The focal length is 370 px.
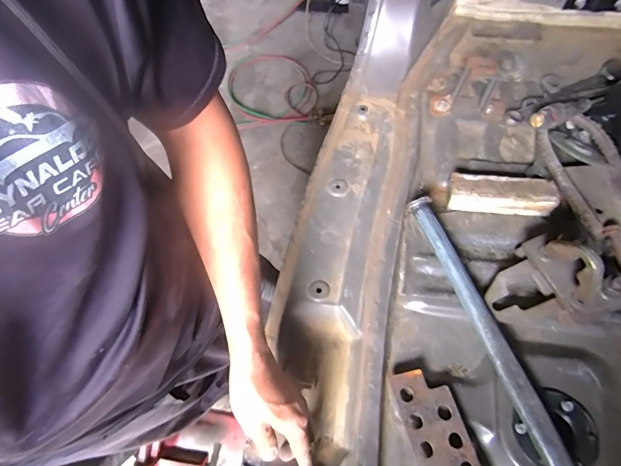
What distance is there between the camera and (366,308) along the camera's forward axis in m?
0.508

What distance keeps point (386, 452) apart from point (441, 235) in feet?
0.957

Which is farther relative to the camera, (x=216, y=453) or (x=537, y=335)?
(x=216, y=453)

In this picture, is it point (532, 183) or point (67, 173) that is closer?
point (67, 173)

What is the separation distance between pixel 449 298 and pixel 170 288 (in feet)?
1.213

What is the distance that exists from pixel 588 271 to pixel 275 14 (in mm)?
1971

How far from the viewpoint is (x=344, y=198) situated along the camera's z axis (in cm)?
59.0

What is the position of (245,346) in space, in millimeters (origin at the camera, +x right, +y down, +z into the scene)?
(-68, 120, 388)

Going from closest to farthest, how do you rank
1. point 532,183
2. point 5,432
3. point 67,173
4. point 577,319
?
1. point 67,173
2. point 5,432
3. point 577,319
4. point 532,183

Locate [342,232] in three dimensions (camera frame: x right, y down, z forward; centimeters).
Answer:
(4.9, -0.1, 56.2)

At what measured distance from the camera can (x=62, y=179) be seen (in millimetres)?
199

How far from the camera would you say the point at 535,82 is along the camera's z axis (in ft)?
2.167

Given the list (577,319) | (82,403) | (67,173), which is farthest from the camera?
(577,319)

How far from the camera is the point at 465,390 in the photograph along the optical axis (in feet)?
1.558

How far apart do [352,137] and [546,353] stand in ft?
1.411

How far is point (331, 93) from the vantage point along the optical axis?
5.318ft

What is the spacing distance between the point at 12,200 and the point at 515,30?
0.848 metres

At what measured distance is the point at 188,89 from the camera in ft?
1.003

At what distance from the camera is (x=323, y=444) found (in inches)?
18.63

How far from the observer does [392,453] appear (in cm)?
46.0

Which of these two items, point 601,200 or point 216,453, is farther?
point 216,453

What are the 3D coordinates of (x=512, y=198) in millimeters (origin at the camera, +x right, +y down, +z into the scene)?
(292, -50, 534)

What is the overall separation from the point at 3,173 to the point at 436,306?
49.3 centimetres
